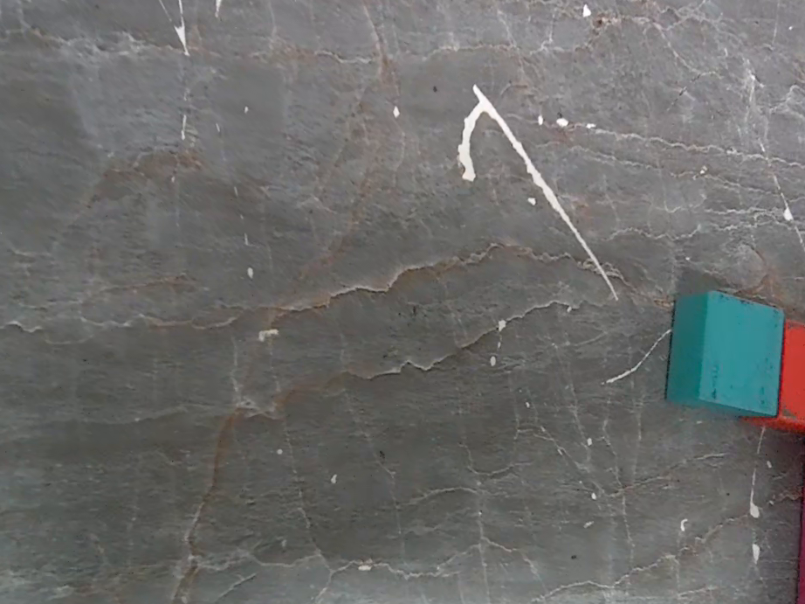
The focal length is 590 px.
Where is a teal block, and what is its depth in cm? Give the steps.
Position in the image: (729, 334)
Edges: (721, 409), (730, 296)
Size in pixels = √((730 - 721)² + (409 - 296)²) = 113 px
Actual size ≈ 3.1 cm
Distance = focal length · actual size / size in pixels = 590 · 3.1 / 113 = 16.2 cm
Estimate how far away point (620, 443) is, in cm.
17.4
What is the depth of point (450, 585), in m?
0.155
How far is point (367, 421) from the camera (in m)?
0.150
